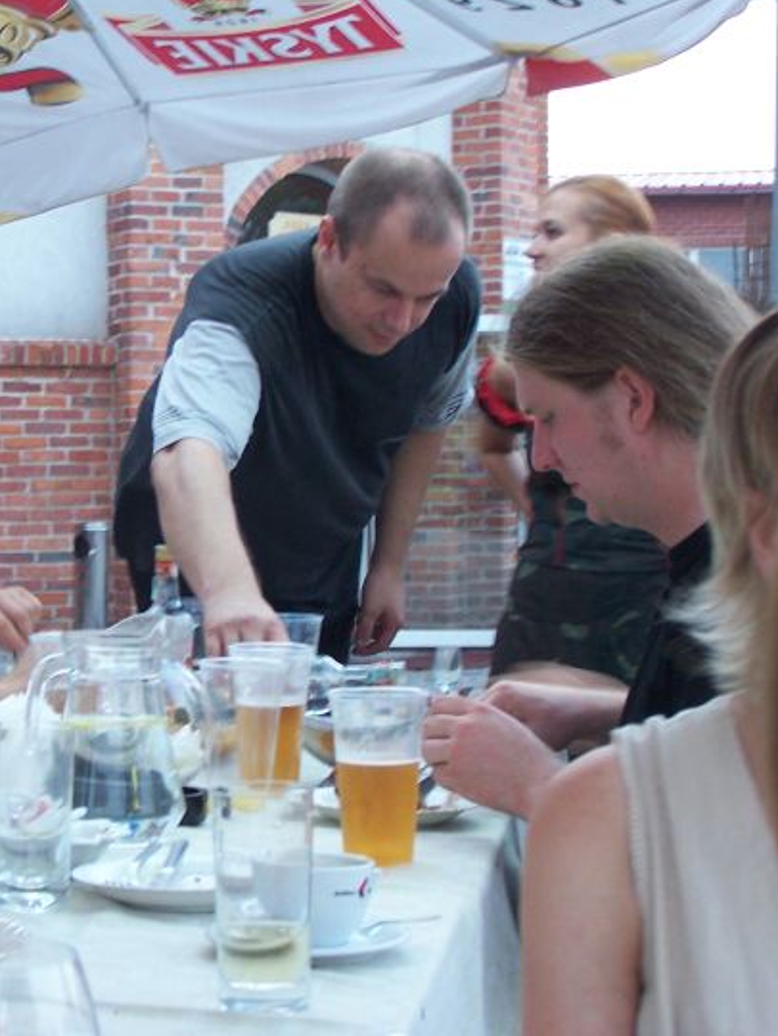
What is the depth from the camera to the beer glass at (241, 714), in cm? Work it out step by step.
Edges: (241, 658), (241, 785)
Actual span parallel to the image plane ≈ 12.1 cm
Span in the image = 785 - 658 = 127 px
Focal length ≈ 2610 px
Depth = focal length · actual span / span in the image = 2610 · 12.1 / 127 = 248.7 cm
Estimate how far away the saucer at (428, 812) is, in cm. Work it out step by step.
Edges: (314, 806), (478, 809)
Actual span parallel to the image plane ≈ 15.4 cm
Span in the image = √((478 - 314)² + (809 - 806)²) = 164 px
Depth = focal length · actual span / span in the image = 2610 · 15.4 / 164 = 245.1 cm
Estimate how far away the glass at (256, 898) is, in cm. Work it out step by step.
Edges: (262, 785), (262, 1010)
Actual span parallel to the image plane ≈ 14.9 cm
Span in the image = 1010 - 785 = 225 px
Depth = focal length · actual span / span in the image = 2610 · 14.9 / 225 = 172.8 cm
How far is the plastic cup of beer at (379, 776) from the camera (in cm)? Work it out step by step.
Edges: (381, 686), (381, 868)
Actual span parallel to the image plane ≈ 15.7 cm
Span in the image = 868 - 686 = 182 px
Depth = focal length · actual span / span in the image = 2610 · 15.7 / 182 = 225.1 cm
